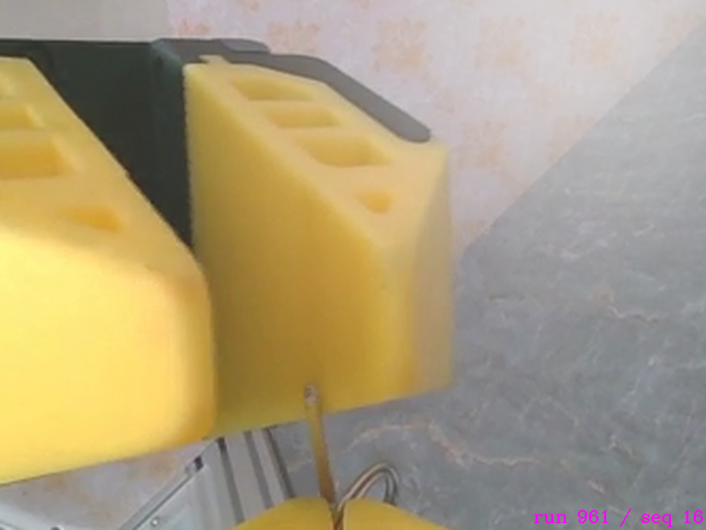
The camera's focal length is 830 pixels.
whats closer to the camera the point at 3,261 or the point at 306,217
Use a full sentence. In this photo, of the point at 3,261 and the point at 306,217, the one closer to the camera is the point at 3,261.
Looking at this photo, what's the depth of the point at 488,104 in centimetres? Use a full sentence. Measured from the camera, the point at 488,104 is 75.1 cm away.
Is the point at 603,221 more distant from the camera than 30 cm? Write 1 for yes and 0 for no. 1
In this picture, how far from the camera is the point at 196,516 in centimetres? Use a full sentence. From where the picture was taken, the point at 196,516 is about 72.9 cm away.
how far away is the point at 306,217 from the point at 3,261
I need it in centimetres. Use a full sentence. The vector from the point at 3,261 to the point at 306,217 has a length of 3.4 cm.
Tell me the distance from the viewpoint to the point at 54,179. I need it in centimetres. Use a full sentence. Measured from the camera, the point at 54,179 is 7.9 cm away.
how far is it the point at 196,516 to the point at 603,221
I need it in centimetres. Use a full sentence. Measured in 3D, the distance from the point at 196,516 to the point at 603,221 is 42.4 cm.
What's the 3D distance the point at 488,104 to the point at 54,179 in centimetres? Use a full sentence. Taking depth into account, the point at 488,104 and the point at 54,179 are 70.3 cm apart.
